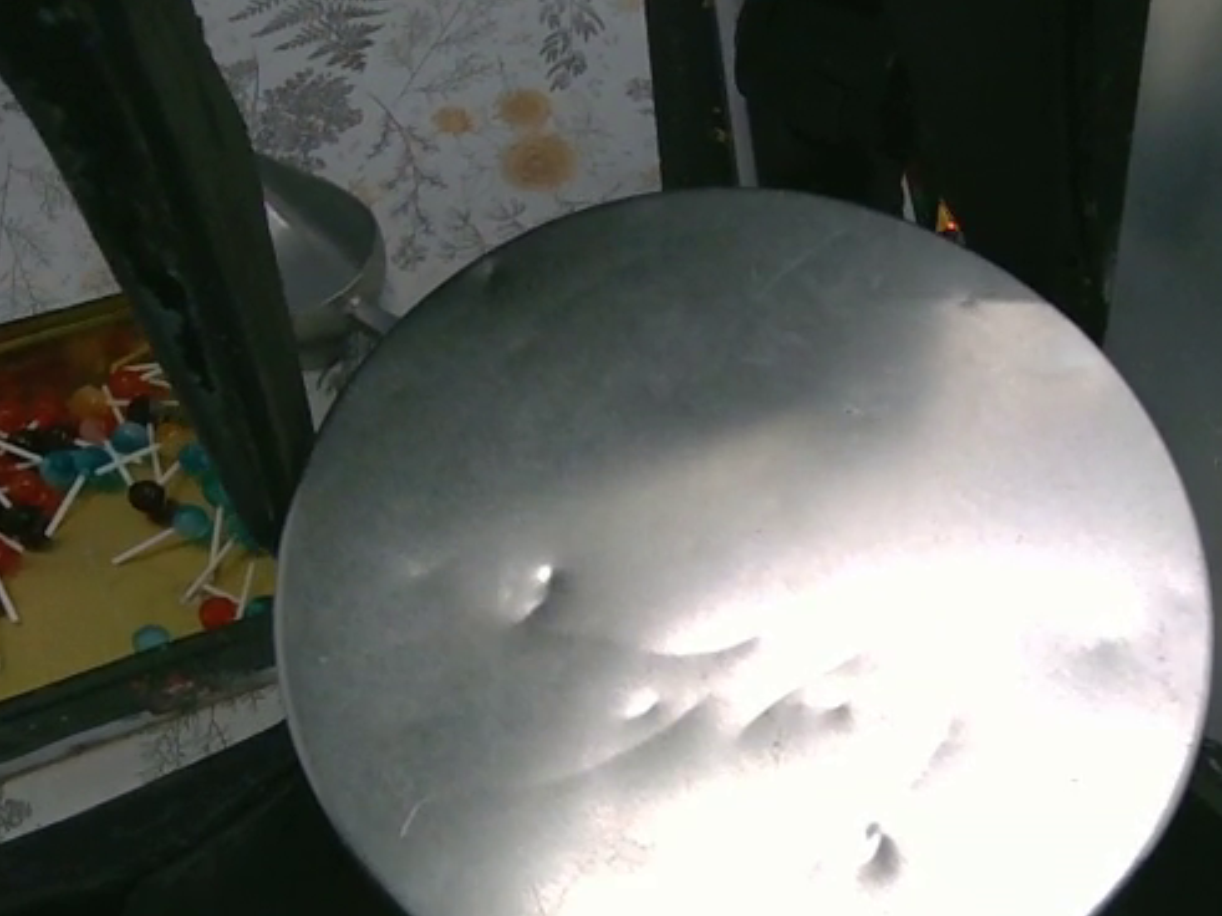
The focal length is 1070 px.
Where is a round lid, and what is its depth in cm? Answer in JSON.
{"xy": [745, 606], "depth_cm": 8.9}
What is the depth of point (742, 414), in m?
0.097
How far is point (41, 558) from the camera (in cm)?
44.4
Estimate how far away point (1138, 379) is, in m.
0.515
